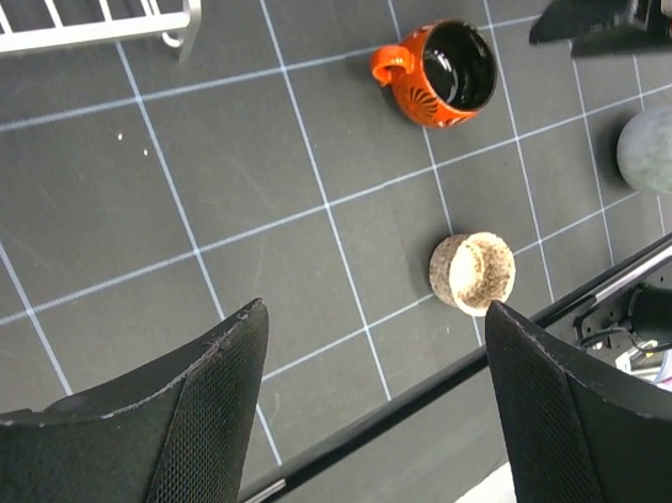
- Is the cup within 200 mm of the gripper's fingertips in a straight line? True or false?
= false
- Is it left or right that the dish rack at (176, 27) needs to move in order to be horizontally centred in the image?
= right
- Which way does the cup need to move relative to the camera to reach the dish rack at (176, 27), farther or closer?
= closer
